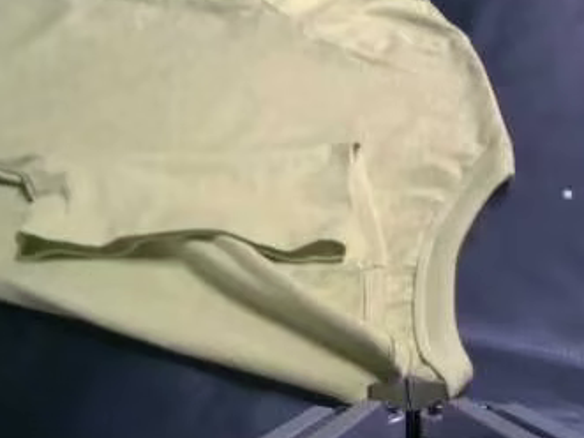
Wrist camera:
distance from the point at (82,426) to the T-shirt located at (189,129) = 187 mm
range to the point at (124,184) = 345 mm
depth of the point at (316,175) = 341 mm
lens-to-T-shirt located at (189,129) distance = 378 mm
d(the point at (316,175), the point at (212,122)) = 84 mm
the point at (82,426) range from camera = 264 mm
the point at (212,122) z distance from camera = 383 mm
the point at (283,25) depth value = 458 mm
